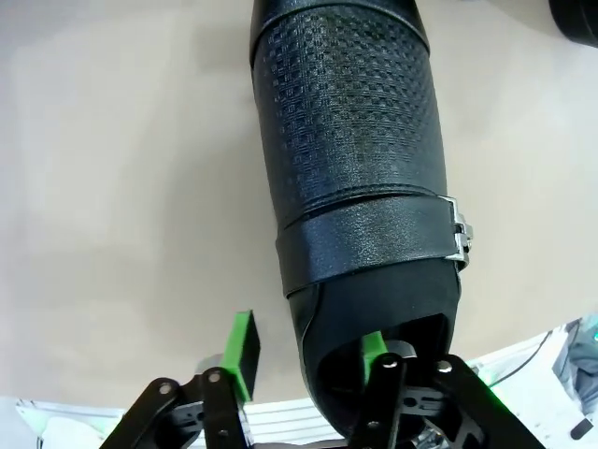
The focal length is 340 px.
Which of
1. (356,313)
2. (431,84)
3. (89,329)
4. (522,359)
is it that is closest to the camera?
(356,313)

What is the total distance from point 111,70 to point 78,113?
0.029m

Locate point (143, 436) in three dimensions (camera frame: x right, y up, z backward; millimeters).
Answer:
(-45, -59, -77)

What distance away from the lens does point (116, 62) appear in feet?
0.451

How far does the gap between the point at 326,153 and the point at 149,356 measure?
0.636 feet

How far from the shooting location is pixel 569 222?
0.745 feet

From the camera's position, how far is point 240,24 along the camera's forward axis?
0.141 metres

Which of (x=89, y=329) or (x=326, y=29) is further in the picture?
(x=89, y=329)

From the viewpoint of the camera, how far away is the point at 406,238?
0.104 meters

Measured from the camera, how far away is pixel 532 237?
0.737 feet

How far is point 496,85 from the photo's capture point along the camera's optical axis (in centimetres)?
17.1

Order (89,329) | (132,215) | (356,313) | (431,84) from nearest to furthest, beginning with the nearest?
(356,313) → (431,84) → (132,215) → (89,329)

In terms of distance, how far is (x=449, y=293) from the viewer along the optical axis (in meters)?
0.107

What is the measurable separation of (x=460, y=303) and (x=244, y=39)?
0.755 feet

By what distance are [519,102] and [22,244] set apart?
1.092 ft

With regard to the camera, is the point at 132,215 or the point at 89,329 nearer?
the point at 132,215

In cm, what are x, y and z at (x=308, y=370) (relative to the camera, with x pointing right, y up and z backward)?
(0.3, -5.1, -11.6)

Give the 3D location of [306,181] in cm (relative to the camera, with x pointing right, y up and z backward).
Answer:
(0.2, 1.6, -11.4)

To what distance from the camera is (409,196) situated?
0.107 meters

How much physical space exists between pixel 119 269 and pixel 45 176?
72 mm

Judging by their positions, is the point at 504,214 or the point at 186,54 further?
the point at 504,214

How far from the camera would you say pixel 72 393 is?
0.223 m

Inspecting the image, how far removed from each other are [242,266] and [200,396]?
0.103 metres
